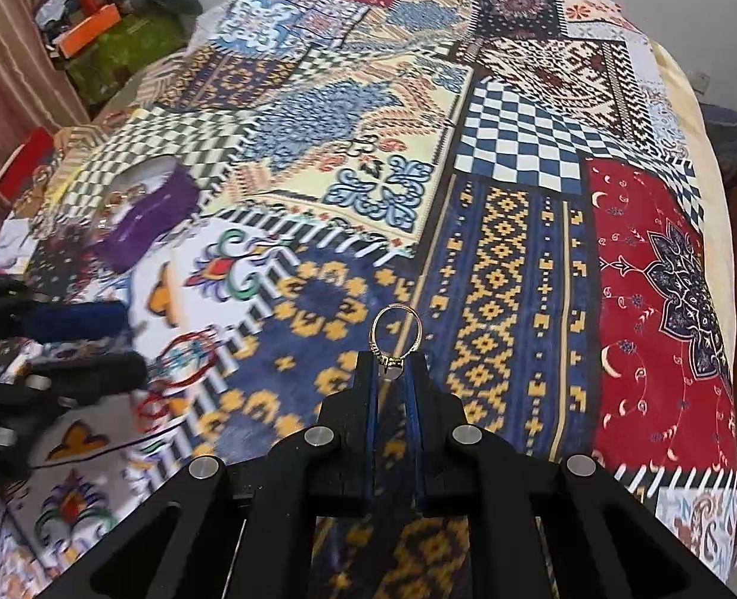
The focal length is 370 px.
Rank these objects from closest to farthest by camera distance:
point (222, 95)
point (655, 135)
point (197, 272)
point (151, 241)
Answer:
1. point (197, 272)
2. point (151, 241)
3. point (655, 135)
4. point (222, 95)

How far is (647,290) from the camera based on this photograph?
0.481 feet

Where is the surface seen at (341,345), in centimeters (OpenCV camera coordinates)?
(-1.1, 1.9, 15.3)

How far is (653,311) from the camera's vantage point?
141 mm

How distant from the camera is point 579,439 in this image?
11.9 cm

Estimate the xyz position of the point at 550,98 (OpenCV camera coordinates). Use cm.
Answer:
(18.0, -19.7, 29.2)

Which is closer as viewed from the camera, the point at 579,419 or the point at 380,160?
the point at 579,419

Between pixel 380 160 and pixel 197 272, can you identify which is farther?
pixel 380 160

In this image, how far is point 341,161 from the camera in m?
0.201

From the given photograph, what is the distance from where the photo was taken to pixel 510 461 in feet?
0.231

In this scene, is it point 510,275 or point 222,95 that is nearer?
point 510,275

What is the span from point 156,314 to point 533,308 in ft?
0.602

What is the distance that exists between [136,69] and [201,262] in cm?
158.4

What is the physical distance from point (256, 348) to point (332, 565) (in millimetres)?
91

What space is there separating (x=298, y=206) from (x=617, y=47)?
1.586ft

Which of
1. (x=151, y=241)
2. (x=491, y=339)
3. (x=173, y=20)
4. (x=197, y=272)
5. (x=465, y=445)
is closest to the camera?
(x=465, y=445)

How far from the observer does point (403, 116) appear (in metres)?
0.235

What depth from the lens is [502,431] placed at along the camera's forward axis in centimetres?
12.4

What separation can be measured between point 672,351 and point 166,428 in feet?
0.754

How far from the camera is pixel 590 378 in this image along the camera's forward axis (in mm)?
131

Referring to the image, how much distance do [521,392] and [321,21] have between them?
56.0 centimetres

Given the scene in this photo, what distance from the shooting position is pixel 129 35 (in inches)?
38.42

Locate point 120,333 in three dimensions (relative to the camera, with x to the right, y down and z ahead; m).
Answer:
(-0.123, 0.019, 0.153)
